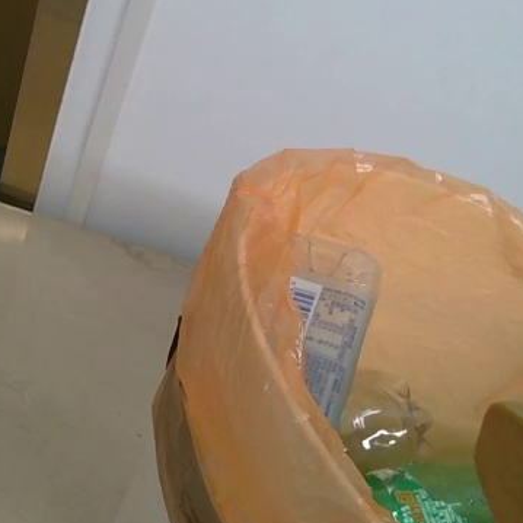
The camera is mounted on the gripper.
Ignoring sideways offset, the green bottle is ahead of the fingertips along the tool axis by 118 mm.
To reach the green bottle, the hand has to go right.
Depth-wise, along the approach, the orange bag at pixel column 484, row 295 lies in front of the fingers by 207 mm.
For alignment with the orange bag, the direction of travel is right.
